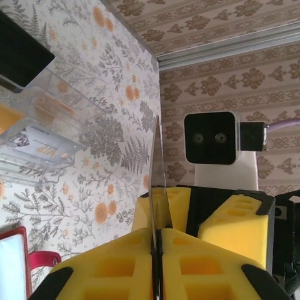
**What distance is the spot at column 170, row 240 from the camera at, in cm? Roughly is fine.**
~8 centimetres

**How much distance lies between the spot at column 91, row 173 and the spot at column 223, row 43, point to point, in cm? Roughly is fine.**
~62 centimetres

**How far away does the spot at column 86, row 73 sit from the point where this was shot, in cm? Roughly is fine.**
~46 centimetres

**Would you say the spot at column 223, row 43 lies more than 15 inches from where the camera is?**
Yes

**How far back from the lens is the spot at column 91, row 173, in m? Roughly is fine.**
~0.45 metres

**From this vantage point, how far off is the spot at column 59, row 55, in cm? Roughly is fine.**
~40 centimetres

